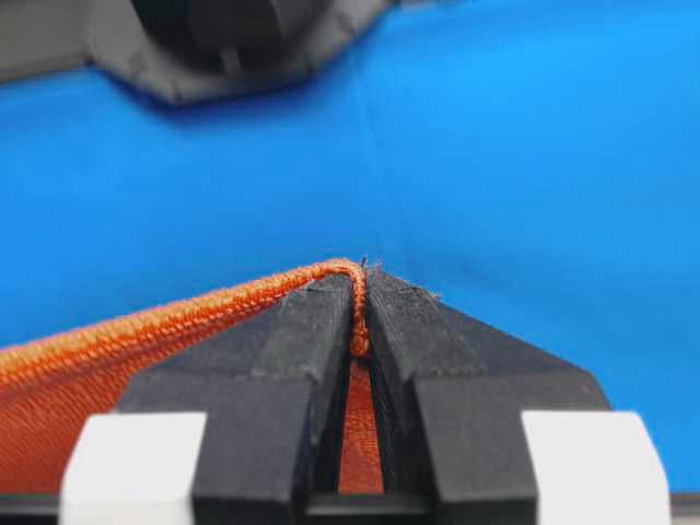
Out of pixel (645, 316) and pixel (207, 218), closest to the camera is pixel (645, 316).
The straight-line distance between pixel (221, 48) and pixel (443, 257) is 18.4 centimeters.
The distance of pixel (207, 218) from pixel (621, 316) is about 20.7 centimeters.
The distance between the lens and pixel (487, 273) is 32.3 centimeters.
The depth of pixel (443, 257) is 33.1 centimeters.
Judging by eye, pixel (236, 21) is 38.8 centimeters from the camera.
From the lens, pixel (221, 48) is about 40.3 centimeters away.
From the viewpoint of this photo, pixel (621, 316) is 30.2 centimeters away.
